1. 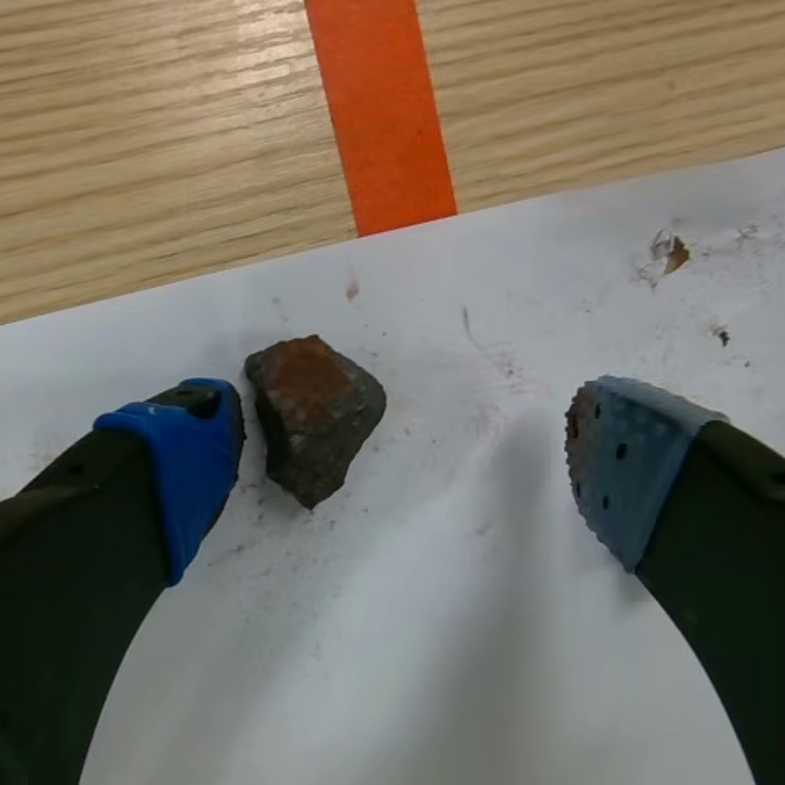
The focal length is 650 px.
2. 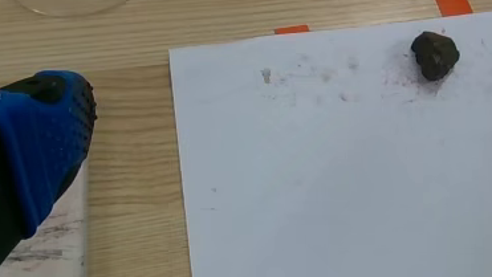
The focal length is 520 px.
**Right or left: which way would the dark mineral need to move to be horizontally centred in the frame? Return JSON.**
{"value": "left"}

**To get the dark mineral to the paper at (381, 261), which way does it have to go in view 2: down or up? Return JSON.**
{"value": "down"}

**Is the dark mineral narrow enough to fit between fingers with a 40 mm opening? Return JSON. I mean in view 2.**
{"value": true}

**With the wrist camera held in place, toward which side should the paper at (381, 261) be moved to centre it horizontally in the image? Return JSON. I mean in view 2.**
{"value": "left"}

